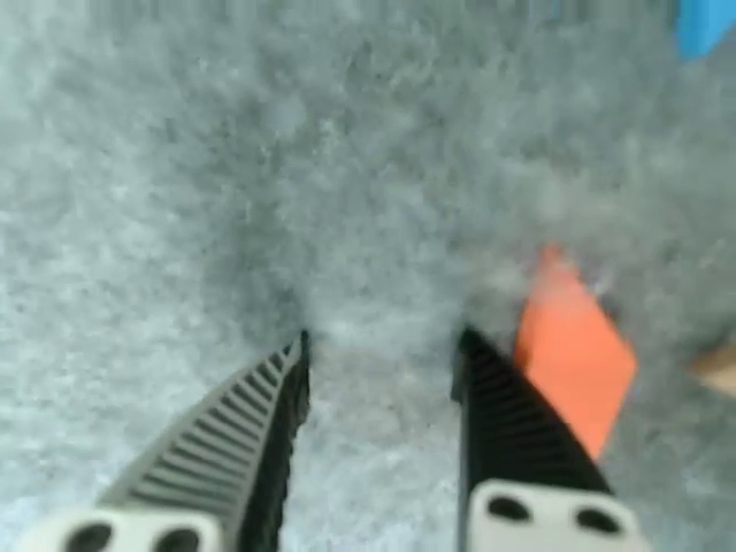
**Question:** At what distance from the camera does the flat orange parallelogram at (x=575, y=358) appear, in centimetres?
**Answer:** 11.4 cm

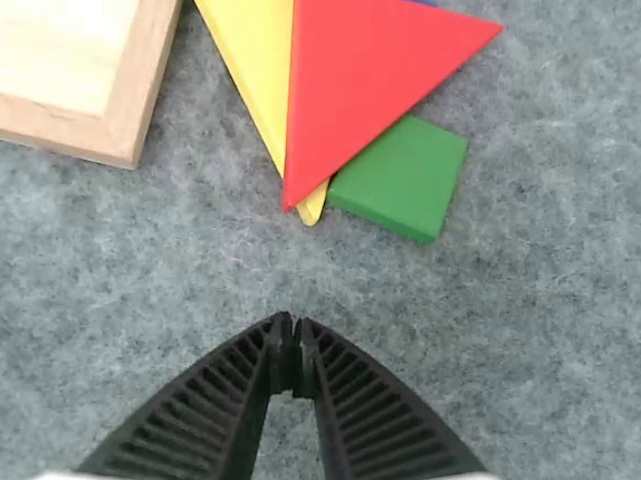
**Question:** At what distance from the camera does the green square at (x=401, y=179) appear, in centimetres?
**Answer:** 15.5 cm

